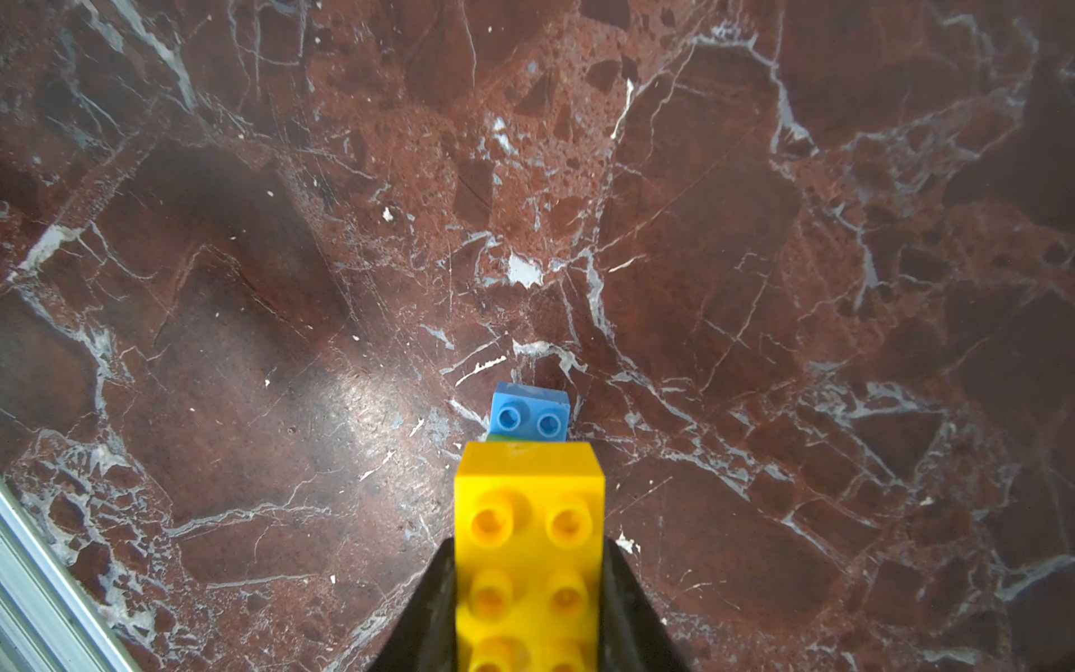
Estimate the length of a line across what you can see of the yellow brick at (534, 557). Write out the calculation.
Actual size ≈ 3.1 cm
Opposite edges: (456, 557), (601, 557)
Size in the image = 601 - 456 = 145 px
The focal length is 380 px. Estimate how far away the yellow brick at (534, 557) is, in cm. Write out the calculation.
Distance from the camera = focal length × actual size / size in the image = 380 × 3.1 / 145 = 8.1 cm
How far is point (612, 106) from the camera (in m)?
0.192
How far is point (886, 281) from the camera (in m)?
0.197
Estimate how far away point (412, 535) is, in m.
0.225
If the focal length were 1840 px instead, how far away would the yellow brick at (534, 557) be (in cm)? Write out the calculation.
Distance from the camera = focal length × actual size / size in the image = 1840 × 3.1 / 145 = 39.3 cm
